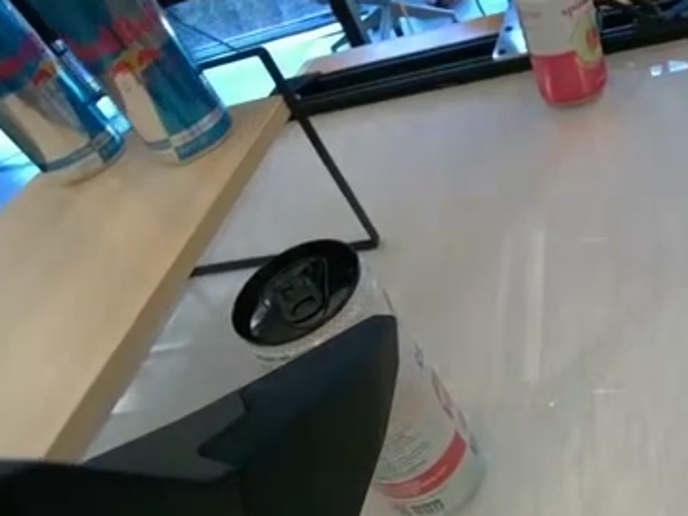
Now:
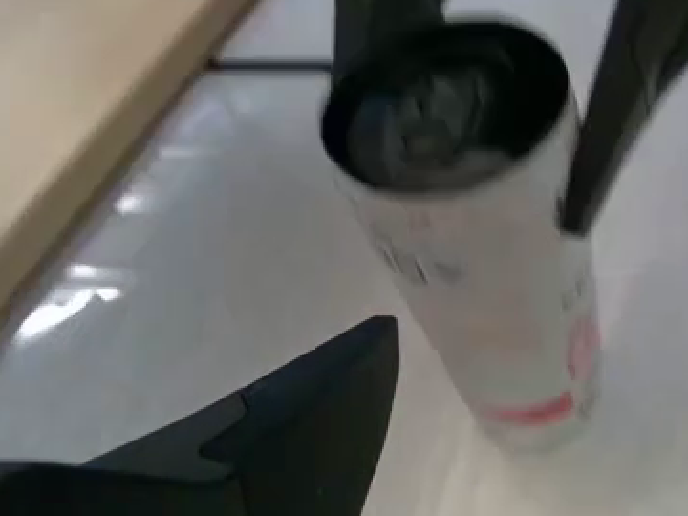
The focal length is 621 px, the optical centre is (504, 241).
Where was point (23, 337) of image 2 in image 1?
out of view
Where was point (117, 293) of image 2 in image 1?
hidden
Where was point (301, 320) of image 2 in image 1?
hidden
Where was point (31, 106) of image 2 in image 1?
[73, 332]
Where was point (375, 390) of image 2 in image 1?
on the gripper
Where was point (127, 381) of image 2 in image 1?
out of view
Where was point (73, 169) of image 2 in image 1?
[106, 367]
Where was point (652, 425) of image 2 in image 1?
[535, 486]
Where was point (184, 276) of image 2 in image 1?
hidden
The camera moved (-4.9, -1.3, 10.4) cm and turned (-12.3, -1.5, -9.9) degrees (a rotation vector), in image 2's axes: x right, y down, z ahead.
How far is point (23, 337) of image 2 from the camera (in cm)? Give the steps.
Same point in image 1: out of view, so can't triangulate
Depth by eye ≈ 33.2 cm
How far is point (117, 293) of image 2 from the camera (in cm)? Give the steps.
Same point in image 1: hidden, so can't triangulate
Depth by eye ≈ 33.8 cm
